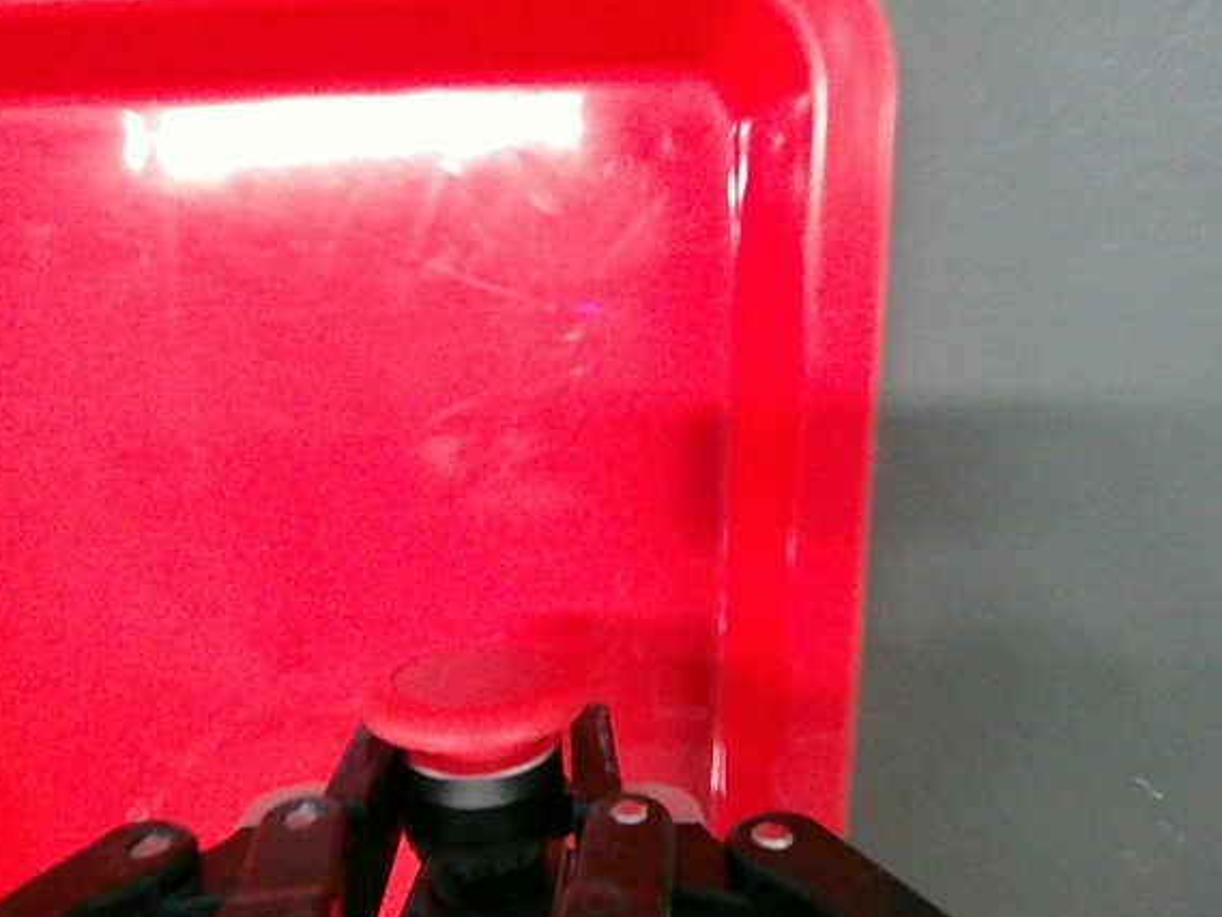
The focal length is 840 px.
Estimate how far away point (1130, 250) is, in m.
0.17
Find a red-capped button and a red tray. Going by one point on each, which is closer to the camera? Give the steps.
Red-capped button: pixel (471, 711), depth ~ 14.3 cm
Red tray: pixel (346, 314), depth ~ 19.1 cm
Comparison: 14.3 < 19.1
Closer to the camera: red-capped button
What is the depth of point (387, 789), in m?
0.14
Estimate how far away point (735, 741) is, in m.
0.20
